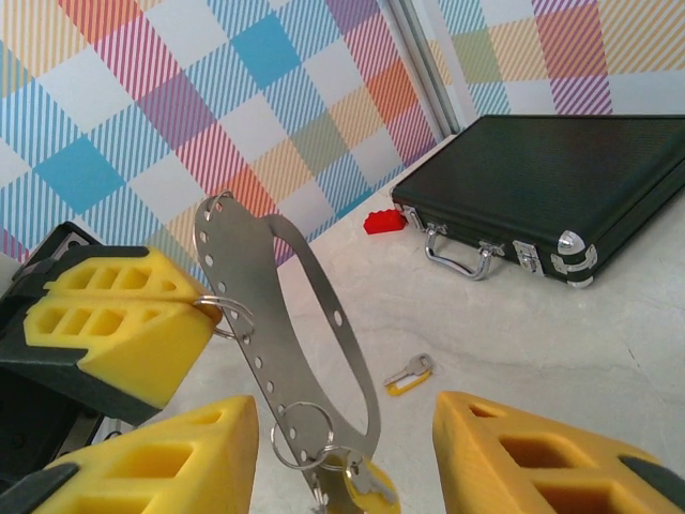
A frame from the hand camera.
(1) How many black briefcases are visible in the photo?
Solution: There is one black briefcase visible.
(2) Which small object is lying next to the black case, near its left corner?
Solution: A small red toy brick is lying next to the black case.
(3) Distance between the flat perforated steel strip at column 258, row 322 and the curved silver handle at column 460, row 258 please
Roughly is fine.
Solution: ~407mm
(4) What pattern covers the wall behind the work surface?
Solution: The wall is covered with a multicoloured checked pattern of solid and striped squares.
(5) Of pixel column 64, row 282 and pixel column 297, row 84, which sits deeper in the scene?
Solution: pixel column 297, row 84
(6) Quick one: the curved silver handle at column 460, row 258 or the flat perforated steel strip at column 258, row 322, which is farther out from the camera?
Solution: the curved silver handle
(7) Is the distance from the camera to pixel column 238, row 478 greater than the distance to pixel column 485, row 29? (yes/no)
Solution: no
